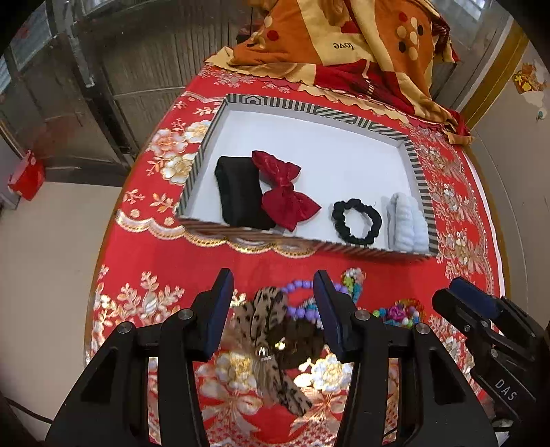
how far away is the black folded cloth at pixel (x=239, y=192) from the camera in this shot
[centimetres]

Roughly 20.9 centimetres.

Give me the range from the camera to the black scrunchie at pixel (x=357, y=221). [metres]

That's 0.260 metres.

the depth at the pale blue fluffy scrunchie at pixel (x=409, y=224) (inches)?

It's 9.0 inches away.

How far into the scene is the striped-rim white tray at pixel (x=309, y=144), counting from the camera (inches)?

12.0 inches, roughly.

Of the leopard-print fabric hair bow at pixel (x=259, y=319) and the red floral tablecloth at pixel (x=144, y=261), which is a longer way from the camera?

The red floral tablecloth, I'd say.

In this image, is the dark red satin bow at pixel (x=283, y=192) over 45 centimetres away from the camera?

Nope

